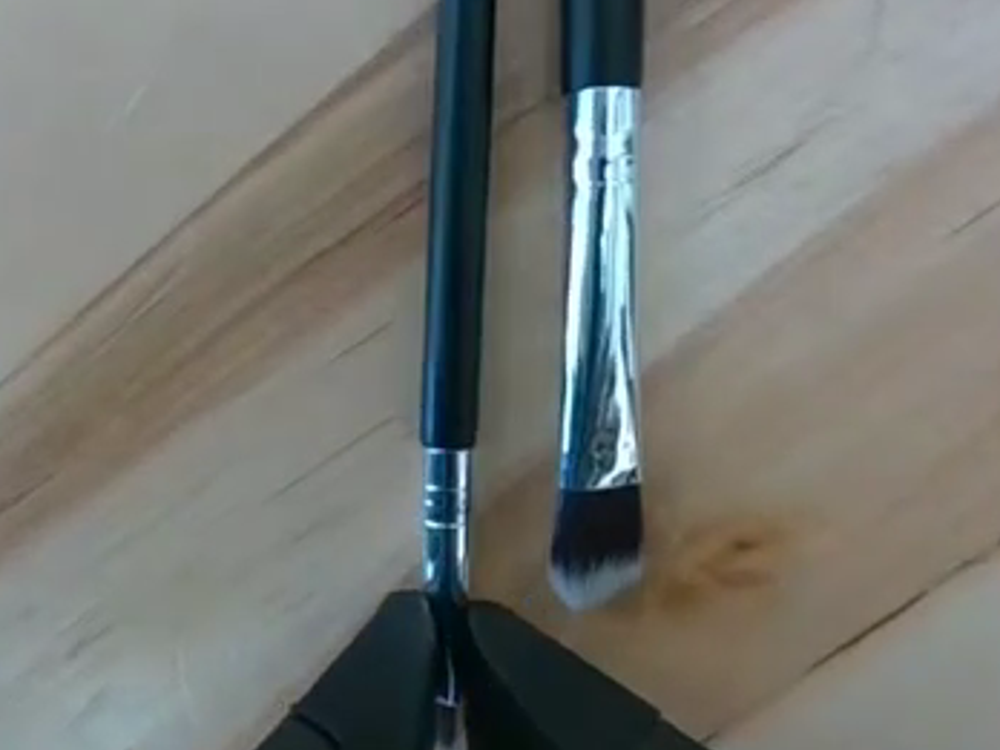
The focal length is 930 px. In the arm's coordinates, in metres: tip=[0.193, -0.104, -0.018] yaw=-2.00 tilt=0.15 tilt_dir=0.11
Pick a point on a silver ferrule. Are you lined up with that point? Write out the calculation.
Silver ferrule: pixel (599, 438)
Spot straight below the gripper: (447, 636)
Gap right in the image ≈ 0.013 m
Gap up in the image ≈ 0.027 m
Image right, in the arm's axes = (cos(yaw), sin(yaw)) = (cos(-2.00), sin(-2.00)) = (-0.416, -0.909)
Image up, in the arm's axes = (-sin(yaw), cos(yaw)) = (0.909, -0.416)
Move = gap right × image right + gap up × image up = 0.013 × (-0.416, -0.909) + 0.027 × (0.909, -0.416) = (0.019, -0.023) m
New position = tip + move = (0.193, -0.104) + (0.019, -0.023) = (0.212, -0.127) m
Distance to move = √(0.019² + (-0.023)²) = 0.030 m
Lined up (within 0.02 m)? 0.030 ≥ 0.02, so no
